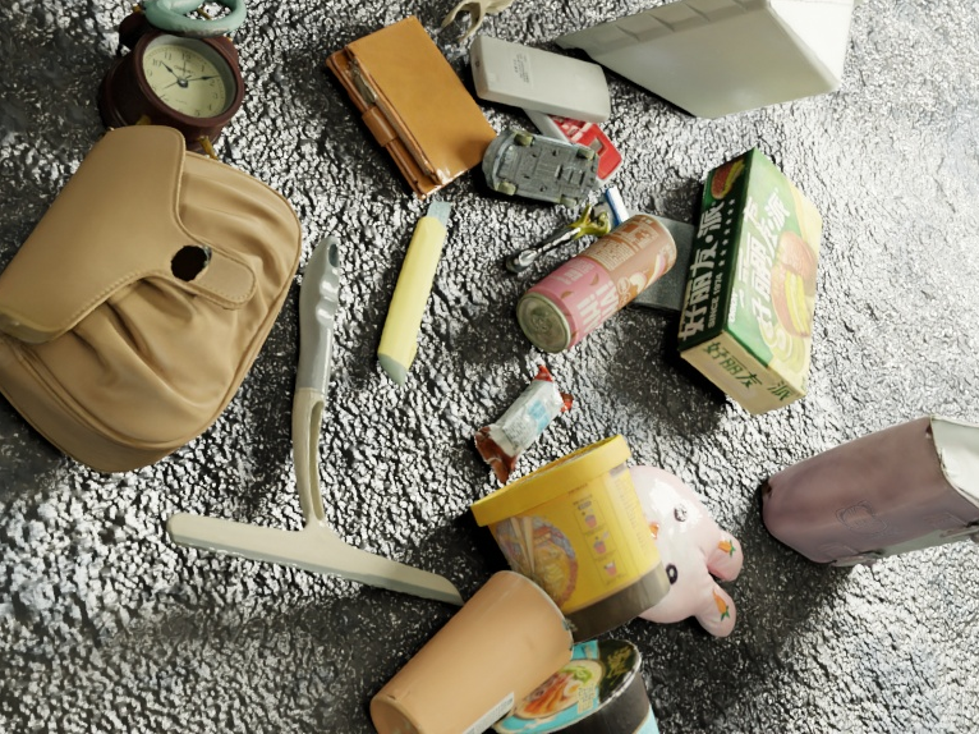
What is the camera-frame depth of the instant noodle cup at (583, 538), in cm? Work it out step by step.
Opposite edges: (542, 465), (622, 624)
Real span across the view ≈ 12.6 cm
Apparent span = √((622 - 542)² + (624 - 465)²) = 178 px
Focal length ≈ 1170 px
Depth = focal length · real span / apparent span = 1170 · 12.6 / 178 = 82.8 cm
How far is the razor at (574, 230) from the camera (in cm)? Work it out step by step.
Opposite edges: (510, 273), (621, 197)
Real span across the view ≈ 11.4 cm
Apparent span = √((621 - 510)² + (273 - 197)²) = 135 px
Depth = focal length · real span / apparent span = 1170 · 11.4 / 135 = 98.8 cm
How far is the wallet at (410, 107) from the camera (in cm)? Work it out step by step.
Opposite edges: (368, 34), (462, 174)
Real span across the view ≈ 13.4 cm
Apparent span = √((462 - 368)² + (174 - 34)²) = 169 px
Depth = focal length · real span / apparent span = 1170 · 13.4 / 169 = 92.8 cm
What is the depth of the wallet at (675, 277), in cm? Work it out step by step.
Opposite edges: (678, 220), (656, 309)
Real span across the view ≈ 8.4 cm
Apparent span = √((678 - 656)² + (309 - 220)²) = 92 px
Depth = focal length · real span / apparent span = 1170 · 8.4 / 92 = 106.8 cm
